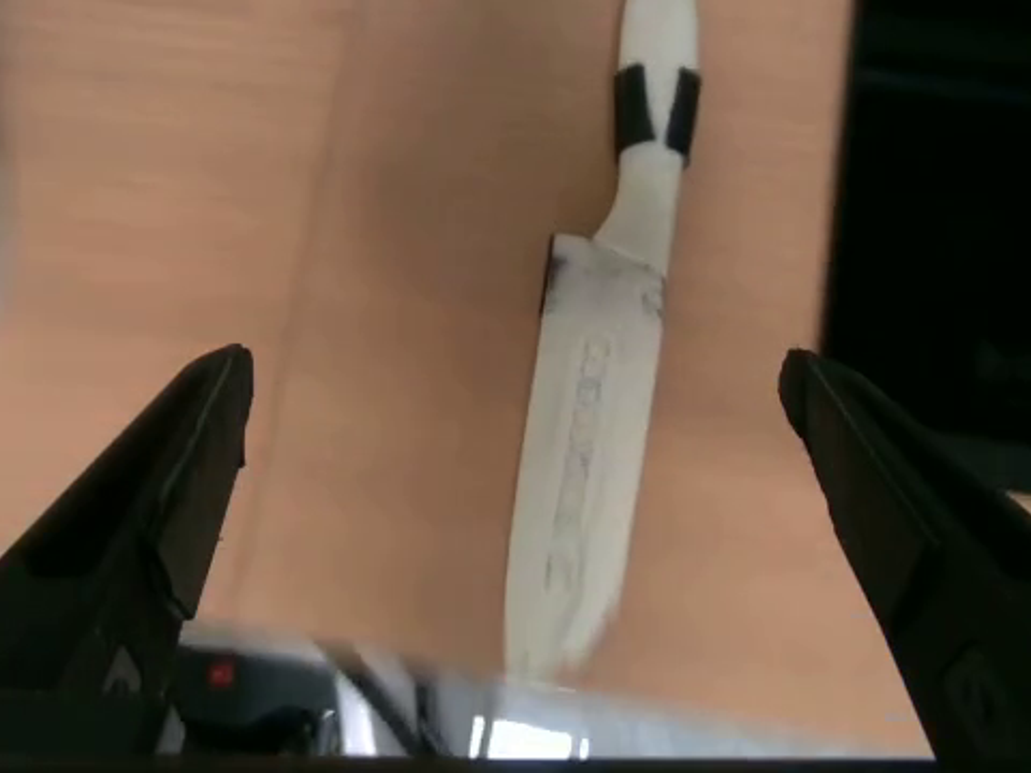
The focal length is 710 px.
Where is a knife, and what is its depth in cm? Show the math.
Position in the image: (604, 398)
Opposite edges: (541, 329), (660, 347)
Size in the image = √((660 − 541)² + (347 − 329)²) = 120 px
True size ≈ 5.0 cm
Distance from the camera = focal length × true size / size in the image = 710 × 5.0 / 120 = 29.6 cm
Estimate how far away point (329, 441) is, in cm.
29.4
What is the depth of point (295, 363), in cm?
30.0
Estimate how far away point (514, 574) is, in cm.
27.6
